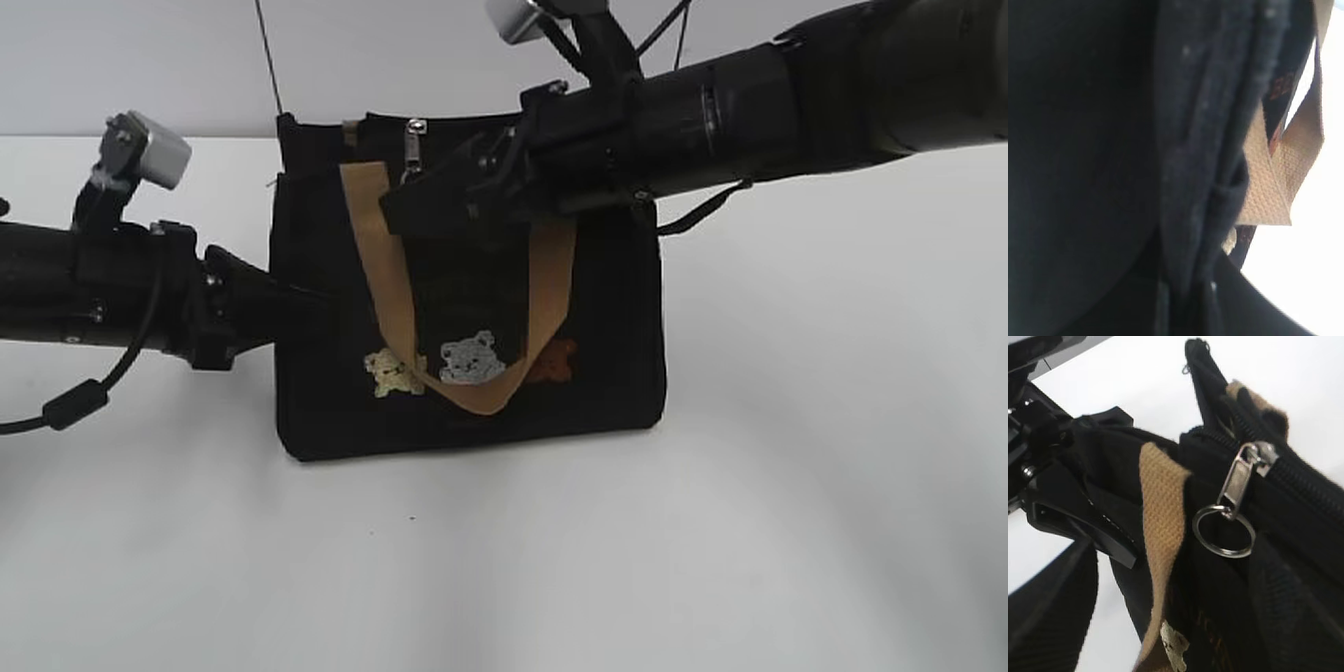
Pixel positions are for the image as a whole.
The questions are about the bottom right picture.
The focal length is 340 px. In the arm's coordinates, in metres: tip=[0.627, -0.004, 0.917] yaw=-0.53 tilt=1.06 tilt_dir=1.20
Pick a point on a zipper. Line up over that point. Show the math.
Zipper: pixel (1240, 486)
Going straight down, the gripper lands at: (1235, 651)
Offset right in the image ≈ 0.027 m
Offset up in the image ≈ 0.013 m
Image right, in the arm's axes = (cos(yaw), sin(yaw)) = (cos(-0.53), sin(-0.53)) = (0.863, -0.506)
Image up, in the arm's axes = (-sin(yaw), cos(yaw)) = (0.506, 0.863)
Move = offset right · image right + offset up · image up = 0.027 · (0.863, -0.506) + 0.013 · (0.506, 0.863) = (0.030, -0.002) m
Goal = tip + move = (0.627, -0.004) + (0.030, -0.002) = (0.657, -0.006) m
Distance to move = √(0.030² + (-0.002)²) = 0.030 m
Lined up already (within 0.02 m)? 0.030 ≥ 0.02, so no
